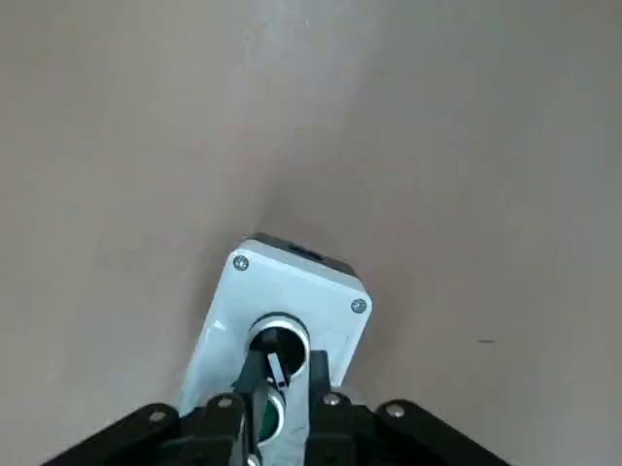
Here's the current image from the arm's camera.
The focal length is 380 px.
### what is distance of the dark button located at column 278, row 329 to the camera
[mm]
~163 mm

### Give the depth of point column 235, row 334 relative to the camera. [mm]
~171 mm

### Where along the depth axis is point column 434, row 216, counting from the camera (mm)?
~234 mm

